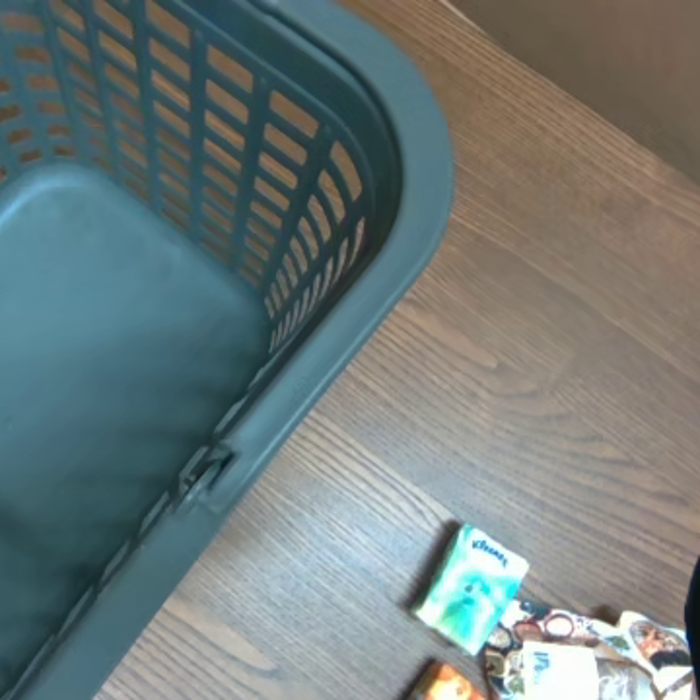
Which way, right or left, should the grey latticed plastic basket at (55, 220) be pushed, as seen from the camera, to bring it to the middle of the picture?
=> Right
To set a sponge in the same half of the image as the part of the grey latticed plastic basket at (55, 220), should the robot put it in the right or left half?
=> Left
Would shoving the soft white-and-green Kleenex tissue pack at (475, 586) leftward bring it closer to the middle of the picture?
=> Yes
